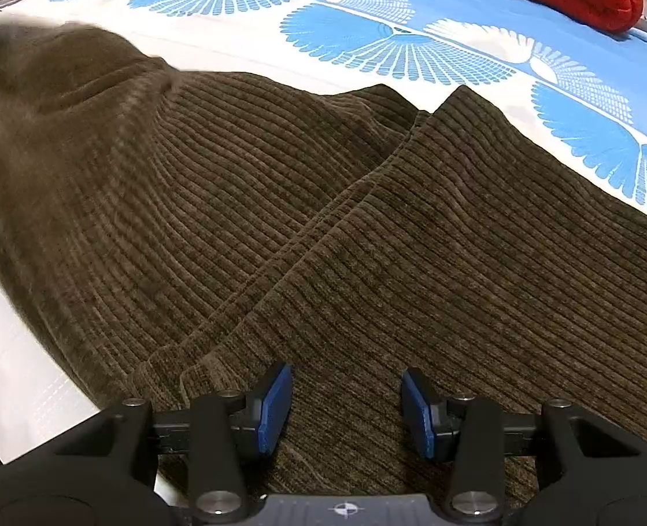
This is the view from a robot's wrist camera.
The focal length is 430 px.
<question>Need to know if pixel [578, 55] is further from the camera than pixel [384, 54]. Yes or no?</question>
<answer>yes</answer>
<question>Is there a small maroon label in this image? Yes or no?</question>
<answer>no</answer>
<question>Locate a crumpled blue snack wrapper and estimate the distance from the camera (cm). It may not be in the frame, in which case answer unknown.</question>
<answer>unknown</answer>
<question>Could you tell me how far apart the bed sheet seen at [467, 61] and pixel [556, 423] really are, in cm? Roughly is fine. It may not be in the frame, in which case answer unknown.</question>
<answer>43 cm</answer>
